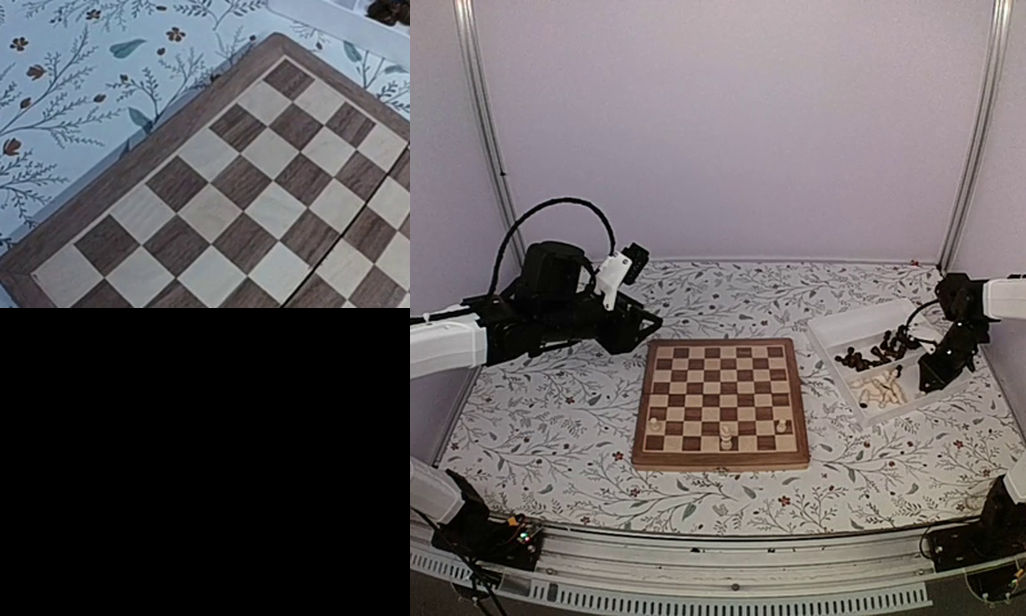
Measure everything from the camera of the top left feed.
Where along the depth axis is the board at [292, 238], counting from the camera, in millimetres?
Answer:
294 mm
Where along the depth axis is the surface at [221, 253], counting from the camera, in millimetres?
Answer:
287 mm
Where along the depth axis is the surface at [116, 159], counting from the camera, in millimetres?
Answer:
342 mm
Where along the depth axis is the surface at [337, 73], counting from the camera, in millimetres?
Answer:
363 mm
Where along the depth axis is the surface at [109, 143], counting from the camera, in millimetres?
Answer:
348 mm
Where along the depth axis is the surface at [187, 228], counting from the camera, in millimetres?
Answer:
293 mm
